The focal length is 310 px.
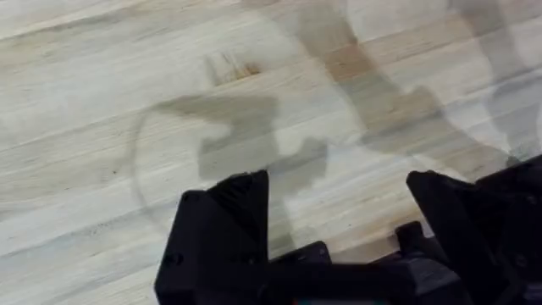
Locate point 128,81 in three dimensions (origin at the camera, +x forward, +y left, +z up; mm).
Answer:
(442, 201, 106)

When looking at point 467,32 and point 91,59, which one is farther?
point 467,32

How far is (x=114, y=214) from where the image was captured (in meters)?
0.457

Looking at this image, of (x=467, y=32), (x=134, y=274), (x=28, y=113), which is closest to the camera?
(x=28, y=113)

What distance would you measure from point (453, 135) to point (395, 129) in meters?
0.111

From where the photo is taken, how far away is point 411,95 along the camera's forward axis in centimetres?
51.8

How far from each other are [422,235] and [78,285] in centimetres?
55.3

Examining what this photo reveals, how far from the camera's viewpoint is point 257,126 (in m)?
0.480

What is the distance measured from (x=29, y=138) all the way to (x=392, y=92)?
0.551 metres

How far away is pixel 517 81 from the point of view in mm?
549

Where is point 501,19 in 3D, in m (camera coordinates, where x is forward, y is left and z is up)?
(0.532, -0.402, 0.235)

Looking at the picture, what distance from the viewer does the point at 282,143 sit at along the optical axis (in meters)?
0.489

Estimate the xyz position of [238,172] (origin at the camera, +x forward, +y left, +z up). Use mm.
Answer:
(481, 47, -26)

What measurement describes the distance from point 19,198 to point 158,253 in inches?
8.12

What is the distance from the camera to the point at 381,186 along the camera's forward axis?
1.724 feet

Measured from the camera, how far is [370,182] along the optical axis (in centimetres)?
52.2

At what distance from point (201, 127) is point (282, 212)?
186 millimetres

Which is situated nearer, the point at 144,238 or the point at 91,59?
the point at 91,59

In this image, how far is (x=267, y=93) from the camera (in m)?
0.477

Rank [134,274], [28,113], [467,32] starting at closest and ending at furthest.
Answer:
[28,113] → [134,274] → [467,32]

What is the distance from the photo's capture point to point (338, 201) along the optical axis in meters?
0.515

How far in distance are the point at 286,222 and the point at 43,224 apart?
1.174 ft

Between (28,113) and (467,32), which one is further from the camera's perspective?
(467,32)
